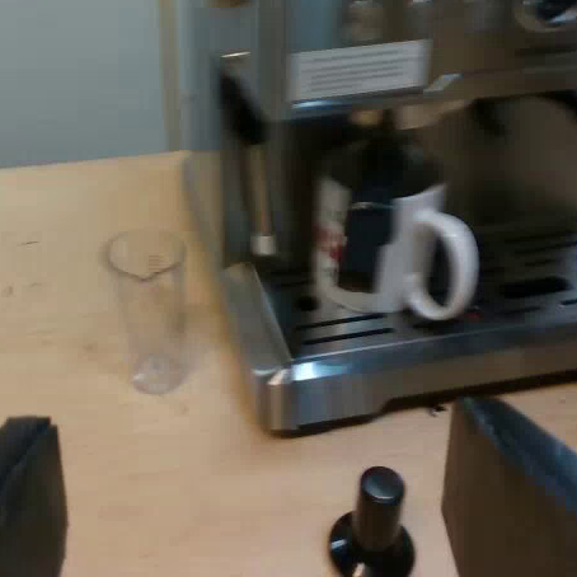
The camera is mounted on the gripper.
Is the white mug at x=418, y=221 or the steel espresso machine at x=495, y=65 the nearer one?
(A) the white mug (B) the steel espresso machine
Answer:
B
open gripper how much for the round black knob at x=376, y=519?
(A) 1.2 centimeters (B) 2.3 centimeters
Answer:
B
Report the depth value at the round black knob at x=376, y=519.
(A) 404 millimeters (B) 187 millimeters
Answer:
A
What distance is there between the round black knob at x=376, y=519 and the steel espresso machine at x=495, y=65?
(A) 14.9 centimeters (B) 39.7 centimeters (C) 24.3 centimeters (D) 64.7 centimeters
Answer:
C
